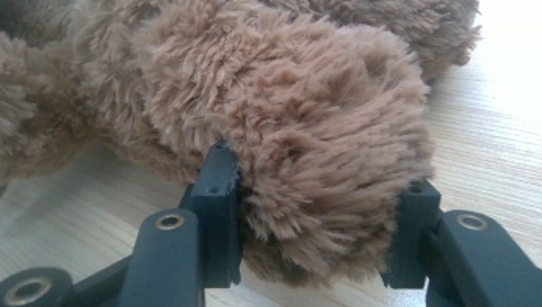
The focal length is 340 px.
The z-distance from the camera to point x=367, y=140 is 0.078 m.
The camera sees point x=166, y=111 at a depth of 0.096 m.
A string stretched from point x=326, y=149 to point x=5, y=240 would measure 0.224 m.
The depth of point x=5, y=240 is 0.207 m.
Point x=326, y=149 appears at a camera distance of 0.078 m.
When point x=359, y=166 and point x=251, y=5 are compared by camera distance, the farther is point x=251, y=5.
